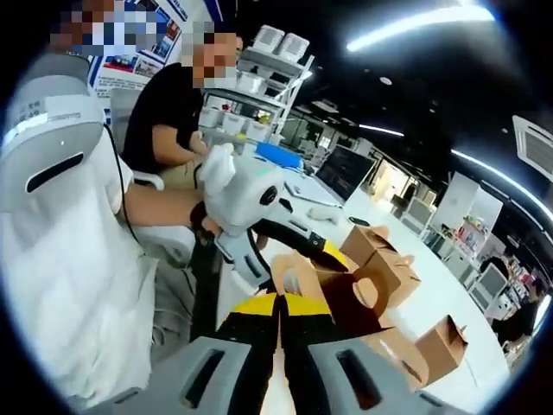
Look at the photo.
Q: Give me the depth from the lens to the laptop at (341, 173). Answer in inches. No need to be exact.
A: Around 32 inches.
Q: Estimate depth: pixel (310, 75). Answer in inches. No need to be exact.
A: Around 136 inches.
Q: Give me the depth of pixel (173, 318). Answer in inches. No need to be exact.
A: Around 8 inches.
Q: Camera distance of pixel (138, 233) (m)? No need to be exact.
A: Around 0.32 metres.
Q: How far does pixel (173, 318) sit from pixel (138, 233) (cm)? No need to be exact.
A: Around 23 centimetres.
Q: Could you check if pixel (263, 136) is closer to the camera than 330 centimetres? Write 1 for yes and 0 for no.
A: 1
